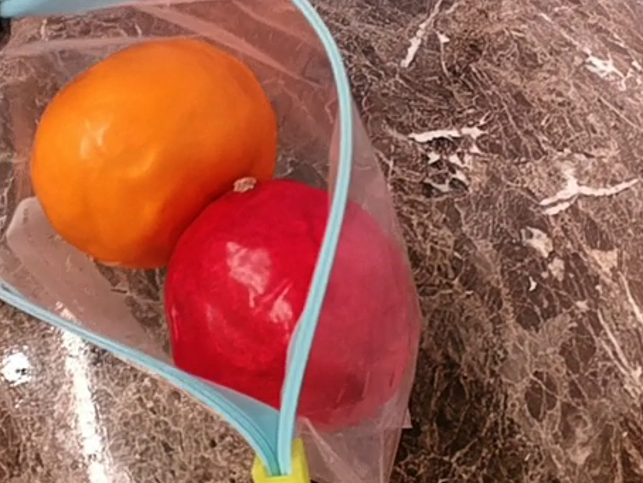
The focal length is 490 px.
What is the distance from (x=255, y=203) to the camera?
119 millimetres

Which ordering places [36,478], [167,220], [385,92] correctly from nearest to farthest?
[167,220], [36,478], [385,92]

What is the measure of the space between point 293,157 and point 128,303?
0.325ft

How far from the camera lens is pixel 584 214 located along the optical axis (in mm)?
213

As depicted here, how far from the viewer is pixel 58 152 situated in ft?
0.38

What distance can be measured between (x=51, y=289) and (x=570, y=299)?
22.6cm

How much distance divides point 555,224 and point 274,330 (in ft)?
0.53

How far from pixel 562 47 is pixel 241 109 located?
25.0 centimetres

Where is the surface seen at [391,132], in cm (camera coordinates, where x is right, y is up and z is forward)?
(3.5, 5.4, 23.4)

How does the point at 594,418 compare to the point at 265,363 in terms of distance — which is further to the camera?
the point at 594,418

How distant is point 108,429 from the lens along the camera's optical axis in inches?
6.36

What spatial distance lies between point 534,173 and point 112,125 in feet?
0.63

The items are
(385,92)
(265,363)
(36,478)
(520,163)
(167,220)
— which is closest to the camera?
(265,363)

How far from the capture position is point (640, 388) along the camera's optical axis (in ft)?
0.56

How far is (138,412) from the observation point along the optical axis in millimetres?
166

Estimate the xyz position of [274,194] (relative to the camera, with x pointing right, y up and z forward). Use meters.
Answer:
(-0.012, 0.012, 0.121)

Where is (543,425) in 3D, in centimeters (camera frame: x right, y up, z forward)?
(8.6, -7.0, 16.5)

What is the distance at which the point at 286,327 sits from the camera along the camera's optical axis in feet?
0.34

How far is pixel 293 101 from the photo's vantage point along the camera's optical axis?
23.2cm

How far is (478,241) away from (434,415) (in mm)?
78

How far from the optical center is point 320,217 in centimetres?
11.7

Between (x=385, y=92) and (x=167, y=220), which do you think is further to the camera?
(x=385, y=92)

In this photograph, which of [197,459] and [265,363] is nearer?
[265,363]
